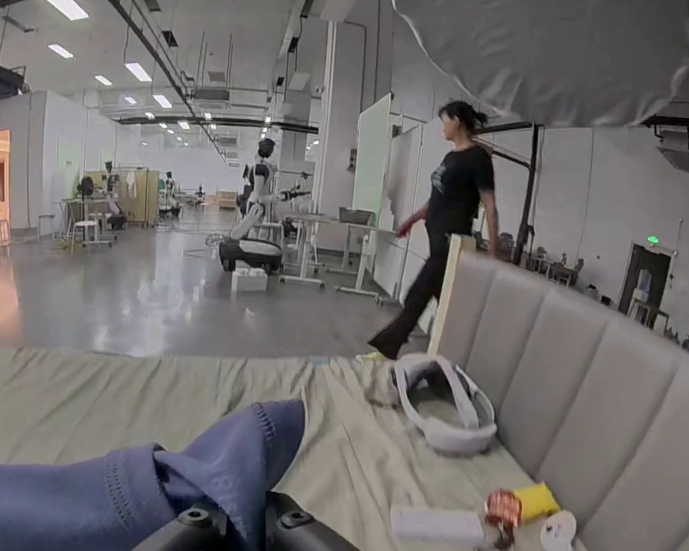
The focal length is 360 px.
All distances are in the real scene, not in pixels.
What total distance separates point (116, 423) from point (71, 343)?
1751 millimetres

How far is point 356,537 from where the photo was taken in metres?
0.400

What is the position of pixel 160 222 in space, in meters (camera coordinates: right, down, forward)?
(-3.244, -1.076, 5.904)

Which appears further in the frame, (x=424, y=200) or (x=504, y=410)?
(x=424, y=200)

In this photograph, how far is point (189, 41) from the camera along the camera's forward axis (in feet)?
18.917

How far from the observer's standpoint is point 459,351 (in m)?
0.887

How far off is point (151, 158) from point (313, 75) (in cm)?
343.3

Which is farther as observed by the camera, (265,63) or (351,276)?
(265,63)

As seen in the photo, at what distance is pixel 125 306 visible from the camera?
2.453 meters

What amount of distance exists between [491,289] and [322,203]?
4.893m

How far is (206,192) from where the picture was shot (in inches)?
240.73

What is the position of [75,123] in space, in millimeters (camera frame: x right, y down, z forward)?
(-5044, -3455, 5527)

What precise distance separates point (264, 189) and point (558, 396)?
11.902ft

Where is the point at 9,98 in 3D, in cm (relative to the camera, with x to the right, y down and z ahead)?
(-569.6, -383.8, 419.9)

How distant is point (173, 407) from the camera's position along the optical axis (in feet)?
1.954

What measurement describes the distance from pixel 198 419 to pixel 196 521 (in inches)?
23.64

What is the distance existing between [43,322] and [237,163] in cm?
490.1

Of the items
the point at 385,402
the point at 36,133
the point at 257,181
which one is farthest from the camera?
the point at 36,133

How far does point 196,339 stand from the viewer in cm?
209.2

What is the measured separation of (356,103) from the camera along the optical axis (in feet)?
18.114

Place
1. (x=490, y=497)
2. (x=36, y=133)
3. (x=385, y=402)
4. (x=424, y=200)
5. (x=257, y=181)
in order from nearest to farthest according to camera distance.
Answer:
1. (x=490, y=497)
2. (x=385, y=402)
3. (x=424, y=200)
4. (x=257, y=181)
5. (x=36, y=133)

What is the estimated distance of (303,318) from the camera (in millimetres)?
2804
